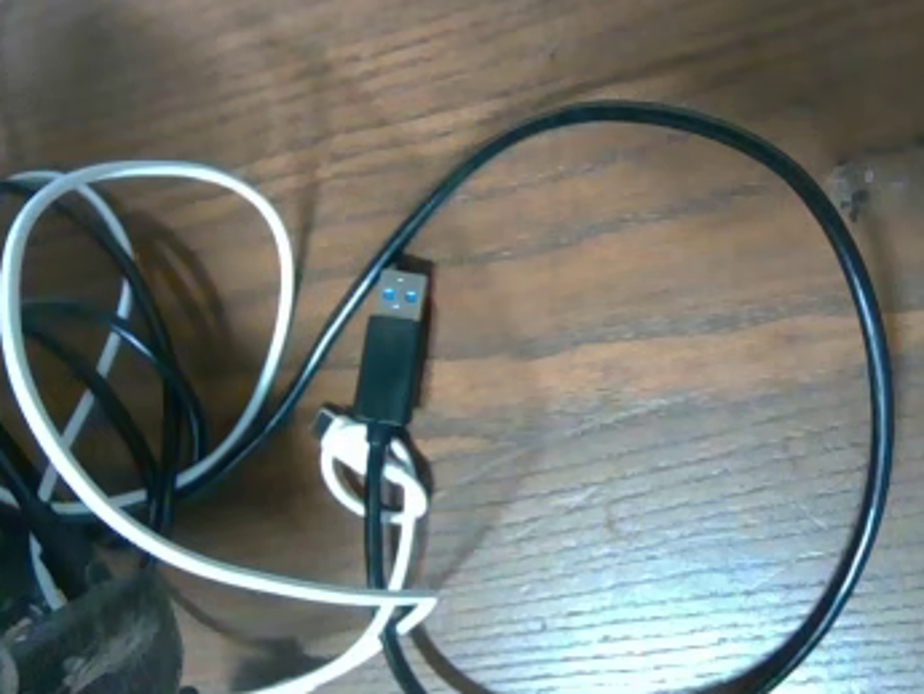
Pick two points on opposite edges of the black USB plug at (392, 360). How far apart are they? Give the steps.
Actual size ≈ 4.0 cm
Endpoints: (382, 422), (407, 271)
Apparent size = √((407 - 382)² + (422 - 271)²) = 153 px
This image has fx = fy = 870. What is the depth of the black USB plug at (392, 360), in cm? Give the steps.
Distance from the camera = focal length × actual size / apparent size = 870 × 4.0 / 153 = 22.7 cm
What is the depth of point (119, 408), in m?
0.241
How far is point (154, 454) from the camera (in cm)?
25.0
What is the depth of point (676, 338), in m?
0.213
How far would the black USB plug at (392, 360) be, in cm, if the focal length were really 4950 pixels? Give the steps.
Distance from the camera = focal length × actual size / apparent size = 4950 × 4.0 / 153 = 129.4 cm
